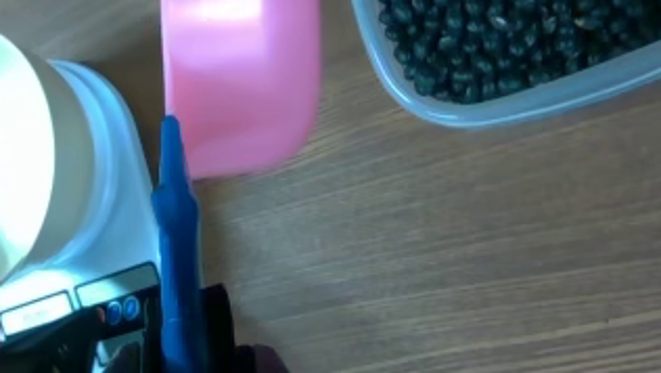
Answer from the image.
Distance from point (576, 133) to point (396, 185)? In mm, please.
approx. 93 mm
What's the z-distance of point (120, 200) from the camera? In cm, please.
approx. 41.9 cm
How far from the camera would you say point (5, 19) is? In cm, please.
approx. 48.5 cm
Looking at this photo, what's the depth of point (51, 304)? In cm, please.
approx. 44.1 cm
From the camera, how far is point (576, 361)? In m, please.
approx. 0.364 m
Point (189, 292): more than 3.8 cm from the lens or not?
yes
